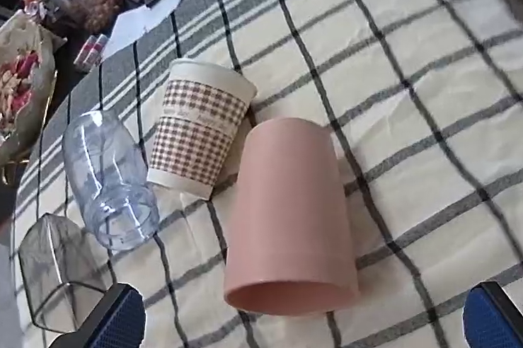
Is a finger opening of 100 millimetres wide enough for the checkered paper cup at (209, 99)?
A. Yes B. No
A
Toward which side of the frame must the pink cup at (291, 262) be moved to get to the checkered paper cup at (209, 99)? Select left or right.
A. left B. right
A
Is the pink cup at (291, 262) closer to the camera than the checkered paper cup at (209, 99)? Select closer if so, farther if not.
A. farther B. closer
B
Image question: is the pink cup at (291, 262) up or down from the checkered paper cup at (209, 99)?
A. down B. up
A
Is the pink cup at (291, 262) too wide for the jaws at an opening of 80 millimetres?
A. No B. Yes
A
